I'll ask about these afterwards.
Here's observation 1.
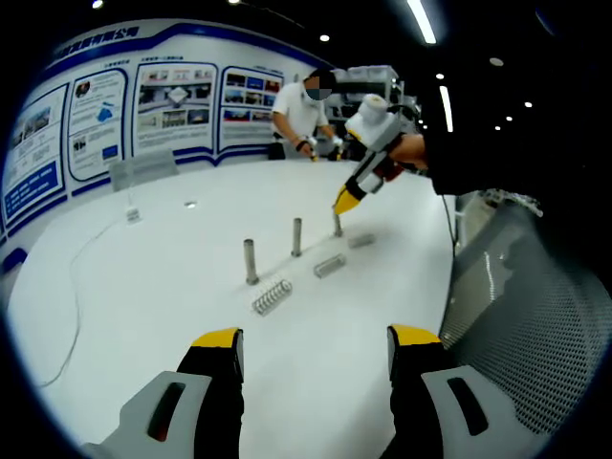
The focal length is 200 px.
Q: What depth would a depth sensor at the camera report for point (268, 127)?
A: ~245.3 centimetres
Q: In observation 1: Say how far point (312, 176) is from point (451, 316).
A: ~78.3 centimetres
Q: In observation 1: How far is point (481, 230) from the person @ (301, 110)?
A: ~141.3 centimetres
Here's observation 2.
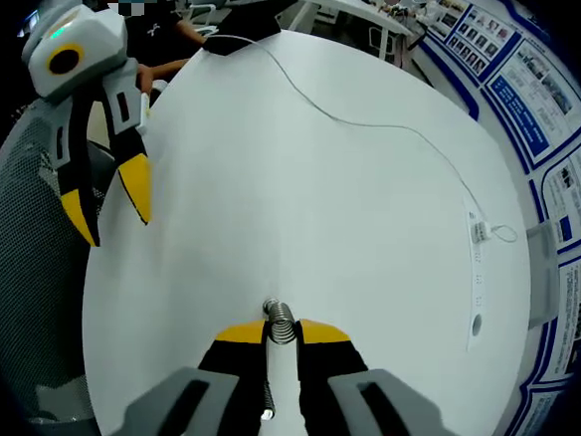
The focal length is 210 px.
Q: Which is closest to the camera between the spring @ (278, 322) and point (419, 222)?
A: the spring @ (278, 322)
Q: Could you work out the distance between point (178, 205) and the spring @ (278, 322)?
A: ~16.2 centimetres
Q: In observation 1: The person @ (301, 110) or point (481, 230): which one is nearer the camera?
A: point (481, 230)
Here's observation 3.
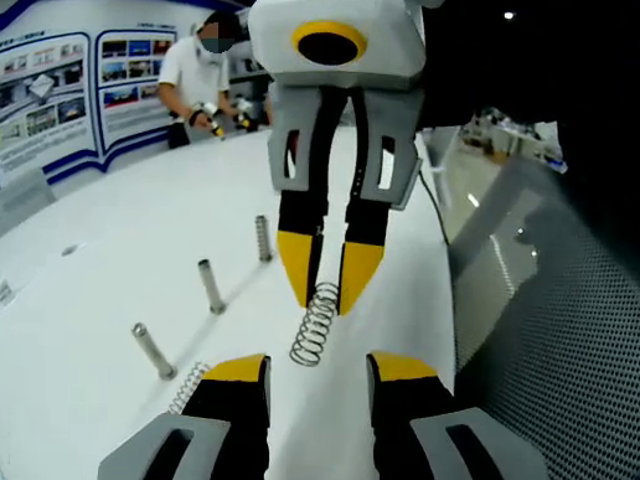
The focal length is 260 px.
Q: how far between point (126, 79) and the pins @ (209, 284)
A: ~251.8 centimetres
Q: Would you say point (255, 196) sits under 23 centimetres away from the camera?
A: no
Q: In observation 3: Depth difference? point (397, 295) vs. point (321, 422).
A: ~11.5 centimetres
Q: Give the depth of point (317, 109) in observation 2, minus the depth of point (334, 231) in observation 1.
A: -9.9 centimetres
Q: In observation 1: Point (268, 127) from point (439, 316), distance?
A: ~284.2 centimetres
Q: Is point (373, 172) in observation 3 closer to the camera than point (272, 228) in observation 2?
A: yes
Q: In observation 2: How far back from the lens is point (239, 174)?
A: ~22.9 centimetres
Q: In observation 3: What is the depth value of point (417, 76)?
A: ~9.9 centimetres
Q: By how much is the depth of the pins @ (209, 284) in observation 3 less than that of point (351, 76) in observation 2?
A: 14.0 centimetres
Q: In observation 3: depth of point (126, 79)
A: ~152.5 centimetres
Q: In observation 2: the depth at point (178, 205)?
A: ~20.2 centimetres
